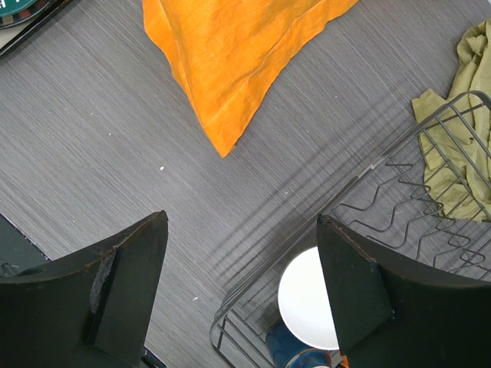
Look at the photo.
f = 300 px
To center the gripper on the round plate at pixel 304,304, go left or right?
Easy: right.
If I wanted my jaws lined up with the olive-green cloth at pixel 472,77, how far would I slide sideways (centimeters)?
Probably 31.4 centimeters right.
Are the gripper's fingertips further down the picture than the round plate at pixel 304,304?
No.
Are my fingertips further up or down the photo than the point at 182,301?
The fingertips are further up in the photo.
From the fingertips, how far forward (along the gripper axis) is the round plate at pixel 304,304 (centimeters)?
Approx. 3.1 centimeters.
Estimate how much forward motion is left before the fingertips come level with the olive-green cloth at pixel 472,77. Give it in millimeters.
The olive-green cloth at pixel 472,77 is 296 millimeters ahead.
